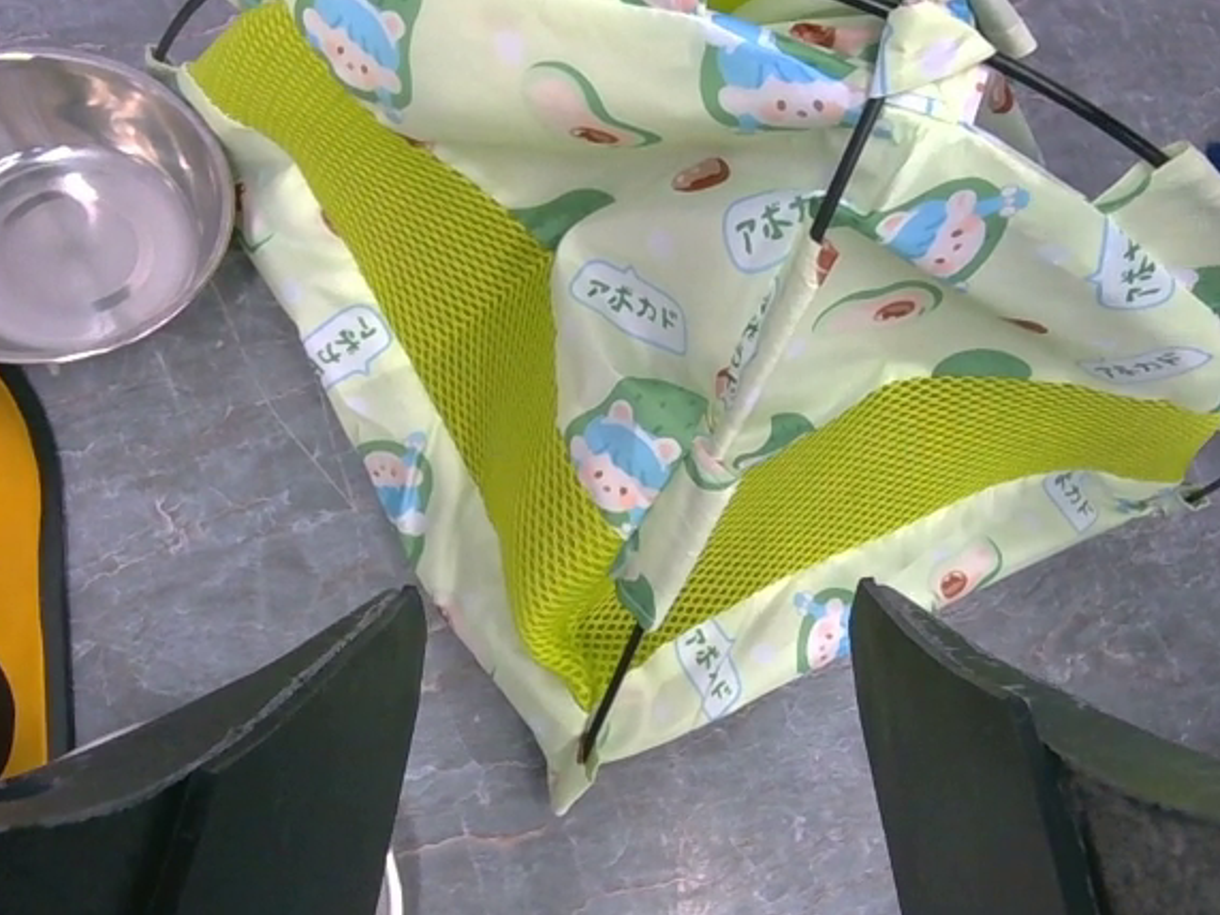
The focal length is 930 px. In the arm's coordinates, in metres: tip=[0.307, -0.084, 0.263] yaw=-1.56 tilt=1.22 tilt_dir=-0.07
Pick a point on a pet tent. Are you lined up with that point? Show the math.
Pet tent: pixel (691, 385)
Where the gripper would land if it went straight down: (498, 733)
Offset right in the picture ≈ 0.040 m
Offset up in the picture ≈ 0.092 m
Picture right, in the arm's axes = (cos(yaw), sin(yaw)) = (cos(-1.56), sin(-1.56)) = (0.011, -1.000)
Picture up, in the arm's axes = (-sin(yaw), cos(yaw)) = (1.000, 0.011)
Move = offset right * picture right + offset up * picture up = 0.040 * (0.011, -1.000) + 0.092 * (1.000, 0.011) = (0.092, -0.039) m
New position = tip + move = (0.307, -0.084) + (0.092, -0.039) = (0.399, -0.123) m
Length of the move = sqrt(0.092^2 + (-0.039)^2) = 0.100 m
Lined up (within 0.02 m)? 0.100 >= 0.02, so no
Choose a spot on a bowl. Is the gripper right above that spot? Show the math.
Bowl: pixel (28, 204)
Where the gripper would land if it went straight down: (498, 733)
Offset right in the picture ≈ -0.213 m
Offset up in the picture ≈ 0.214 m
Picture right, in the arm's axes = (cos(yaw), sin(yaw)) = (cos(-1.56), sin(-1.56)) = (0.011, -1.000)
Picture up, in the arm's axes = (-sin(yaw), cos(yaw)) = (1.000, 0.011)
Move = offset right * picture right + offset up * picture up = -0.213 * (0.011, -1.000) + 0.214 * (1.000, 0.011) = (0.212, 0.215) m
New position = tip + move = (0.307, -0.084) + (0.212, 0.215) = (0.519, 0.131) m
Length of the move = sqrt(0.212^2 + 0.215^2) = 0.302 m
Lined up (within 0.02 m)? 0.302 >= 0.02, so no
